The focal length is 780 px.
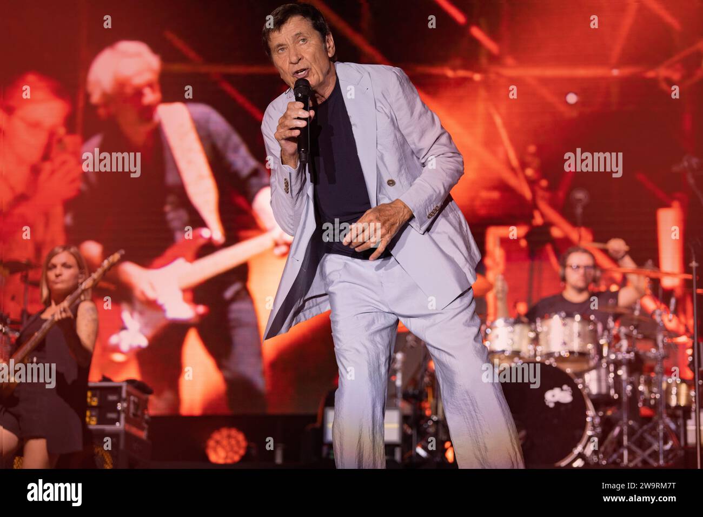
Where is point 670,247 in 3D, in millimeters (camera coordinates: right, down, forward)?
(2316, -81, 5633)

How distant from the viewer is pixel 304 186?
2.34 metres

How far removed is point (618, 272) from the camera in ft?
17.6

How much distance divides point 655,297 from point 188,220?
345 centimetres

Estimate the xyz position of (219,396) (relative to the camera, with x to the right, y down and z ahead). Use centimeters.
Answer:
(-96, 100, 563)

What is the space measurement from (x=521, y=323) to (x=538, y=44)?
80.6 inches

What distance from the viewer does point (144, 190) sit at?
5.77 meters

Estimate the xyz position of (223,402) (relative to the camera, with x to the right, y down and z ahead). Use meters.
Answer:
(-0.93, 1.05, 5.63)

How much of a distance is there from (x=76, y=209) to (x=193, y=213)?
2.80 feet

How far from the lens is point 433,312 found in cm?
222

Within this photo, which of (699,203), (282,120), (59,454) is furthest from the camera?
(699,203)

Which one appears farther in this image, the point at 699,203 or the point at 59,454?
the point at 699,203

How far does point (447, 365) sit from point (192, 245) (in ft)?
12.6

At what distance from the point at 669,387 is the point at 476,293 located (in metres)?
1.47

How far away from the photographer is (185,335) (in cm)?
567

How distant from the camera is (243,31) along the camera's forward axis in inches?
228

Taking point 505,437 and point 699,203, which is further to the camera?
point 699,203

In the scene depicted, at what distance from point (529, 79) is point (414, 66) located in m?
0.84

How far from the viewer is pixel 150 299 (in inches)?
224

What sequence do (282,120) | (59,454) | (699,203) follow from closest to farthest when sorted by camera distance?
(282,120) → (59,454) → (699,203)

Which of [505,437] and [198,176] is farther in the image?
[198,176]

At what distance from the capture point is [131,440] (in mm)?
4883

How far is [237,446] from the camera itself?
5.66 metres
